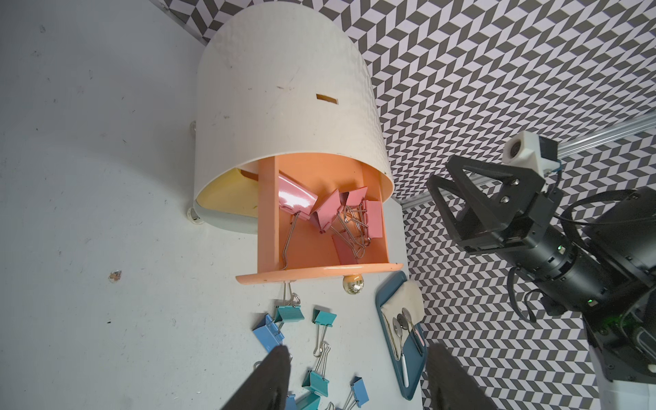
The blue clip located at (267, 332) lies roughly 30.7 centimeters from the fingertips.
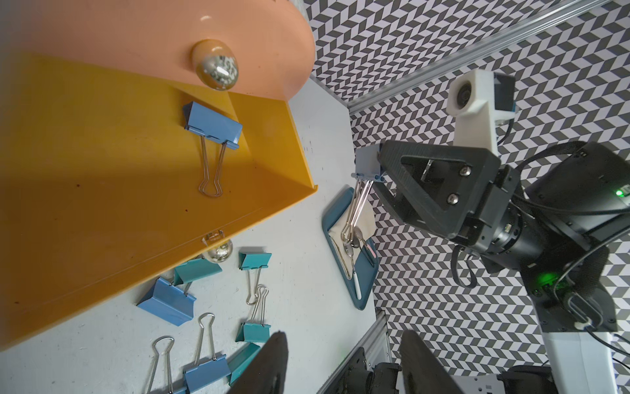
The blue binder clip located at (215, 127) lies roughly 22.2 centimeters from the fingertips.
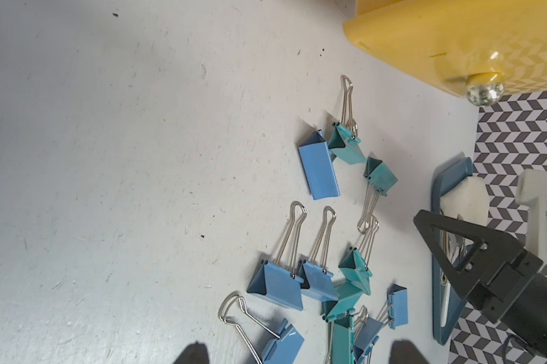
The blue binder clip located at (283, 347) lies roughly 20.2 centimeters from the fingertips.
